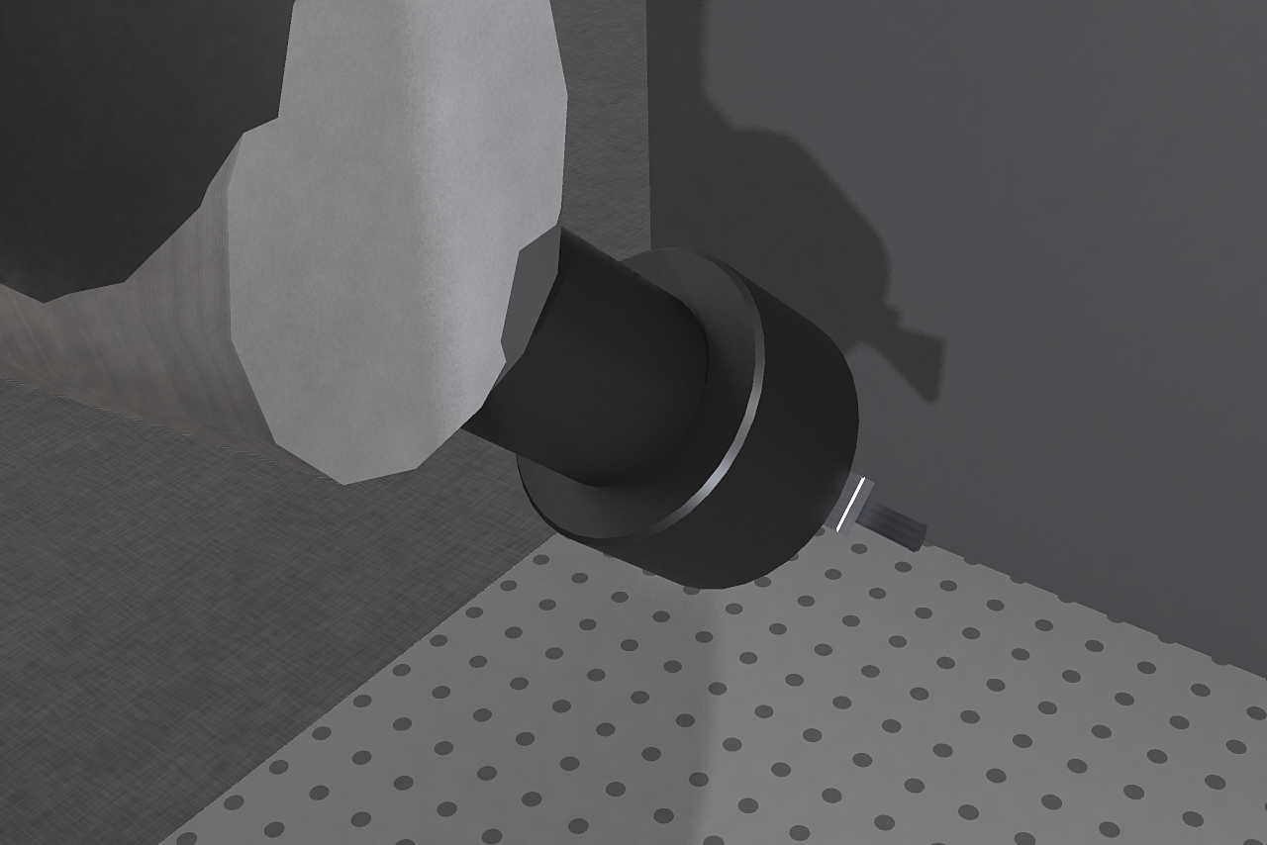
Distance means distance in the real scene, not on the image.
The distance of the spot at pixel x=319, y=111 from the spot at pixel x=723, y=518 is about 17.9 cm.
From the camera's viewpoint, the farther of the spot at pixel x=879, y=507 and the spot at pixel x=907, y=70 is the spot at pixel x=907, y=70.
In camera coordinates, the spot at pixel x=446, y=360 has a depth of 31.2 cm.
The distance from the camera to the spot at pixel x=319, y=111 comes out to 25.7 cm.
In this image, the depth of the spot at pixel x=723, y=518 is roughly 40.1 cm.
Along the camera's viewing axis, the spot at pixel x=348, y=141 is 26.6 cm out.
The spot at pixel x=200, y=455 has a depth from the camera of 201.8 cm.
